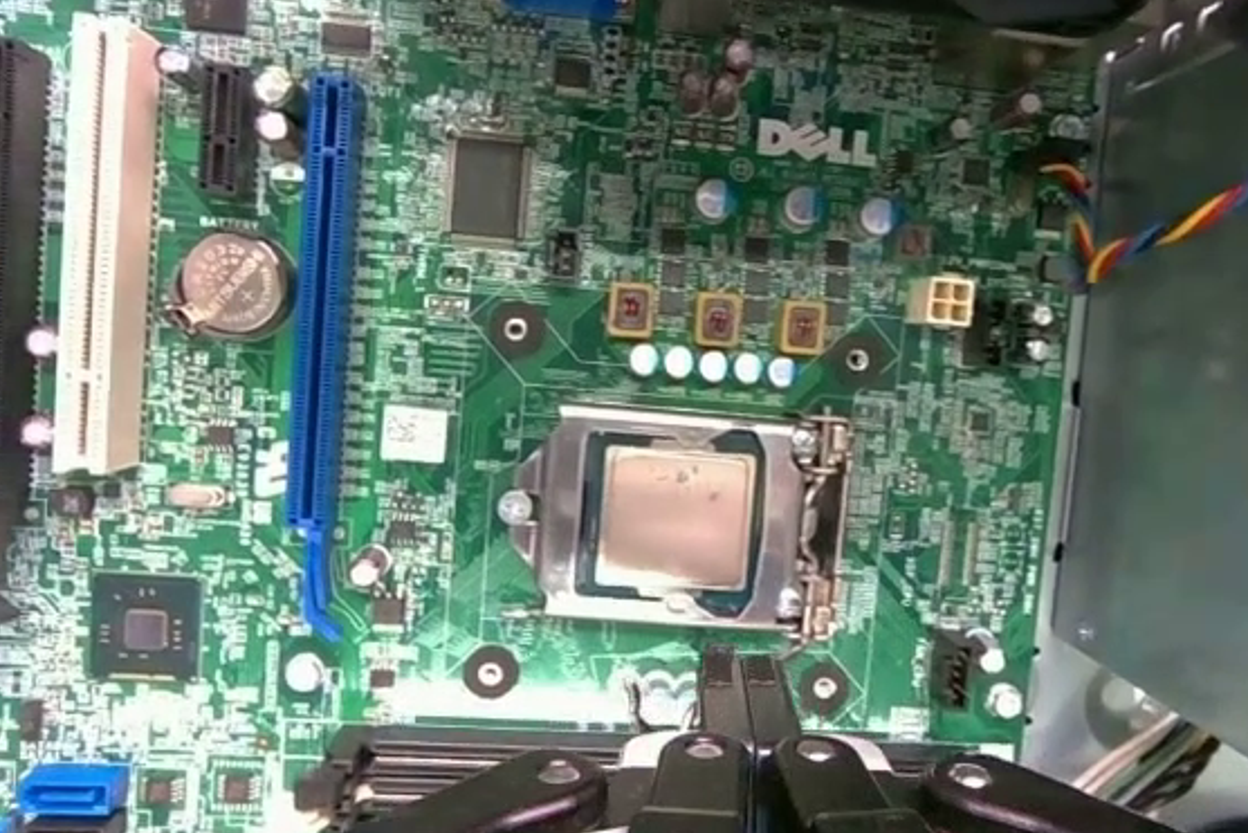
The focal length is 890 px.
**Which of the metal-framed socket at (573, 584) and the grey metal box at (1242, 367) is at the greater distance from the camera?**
the metal-framed socket

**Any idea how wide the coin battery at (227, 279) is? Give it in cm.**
~2.3cm

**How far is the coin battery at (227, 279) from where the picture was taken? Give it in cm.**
~17.8cm

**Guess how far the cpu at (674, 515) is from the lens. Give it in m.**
~0.191m

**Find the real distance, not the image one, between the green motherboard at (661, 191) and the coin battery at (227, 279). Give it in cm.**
~9.1cm

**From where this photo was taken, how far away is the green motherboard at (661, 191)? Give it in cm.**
~19.3cm

